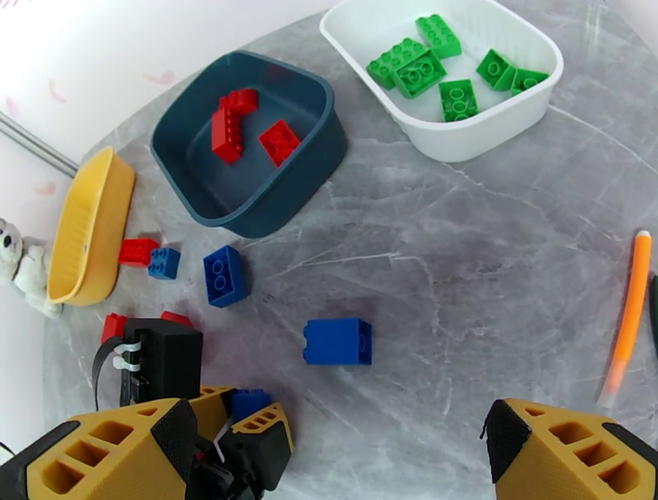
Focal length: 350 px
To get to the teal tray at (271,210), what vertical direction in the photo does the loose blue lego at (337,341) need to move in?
up
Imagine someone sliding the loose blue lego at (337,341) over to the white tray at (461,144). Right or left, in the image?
right
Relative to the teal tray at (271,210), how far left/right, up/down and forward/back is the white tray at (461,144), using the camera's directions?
144 mm right, 44 mm up, 47 mm back
